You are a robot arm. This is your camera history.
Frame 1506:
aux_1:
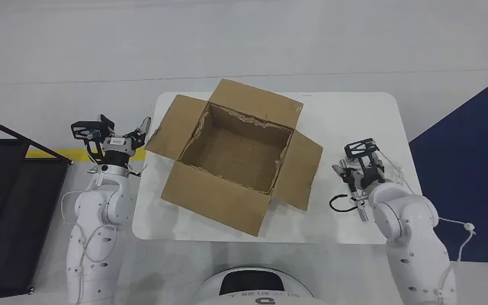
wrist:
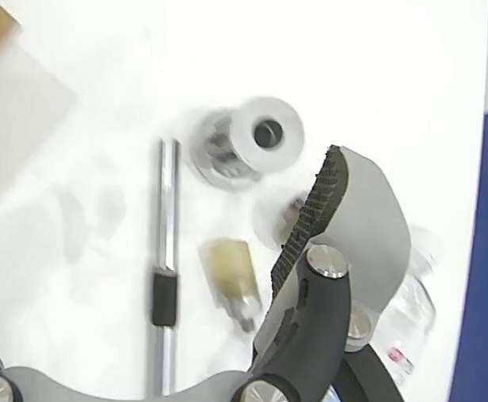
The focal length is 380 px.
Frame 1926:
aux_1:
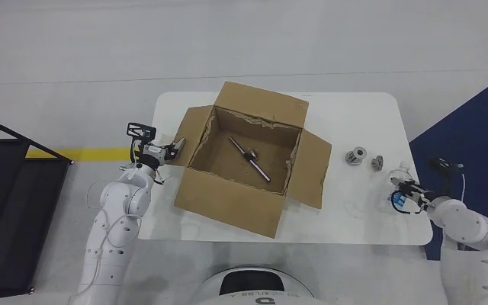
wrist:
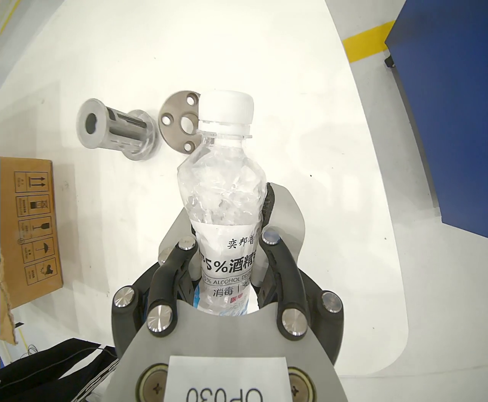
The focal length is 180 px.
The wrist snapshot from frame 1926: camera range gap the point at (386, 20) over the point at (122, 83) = 31.2 cm
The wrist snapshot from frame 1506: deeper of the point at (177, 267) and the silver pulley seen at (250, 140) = the point at (177, 267)
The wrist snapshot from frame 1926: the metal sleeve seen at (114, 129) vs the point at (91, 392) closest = the metal sleeve seen at (114, 129)
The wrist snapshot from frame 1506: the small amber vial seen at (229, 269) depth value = 26.2 cm
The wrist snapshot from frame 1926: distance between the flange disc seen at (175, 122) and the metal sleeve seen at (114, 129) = 5.6 cm
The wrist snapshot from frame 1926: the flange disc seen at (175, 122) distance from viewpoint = 17.2 cm
